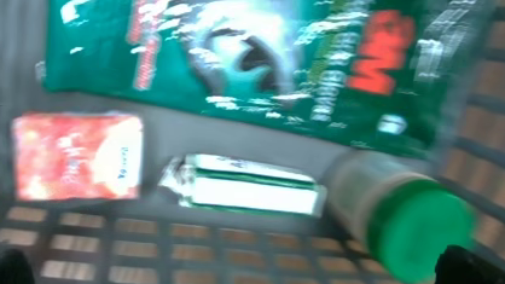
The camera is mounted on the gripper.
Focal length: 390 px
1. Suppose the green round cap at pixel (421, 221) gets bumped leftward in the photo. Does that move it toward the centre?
yes
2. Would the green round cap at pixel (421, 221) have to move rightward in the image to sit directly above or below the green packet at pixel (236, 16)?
no
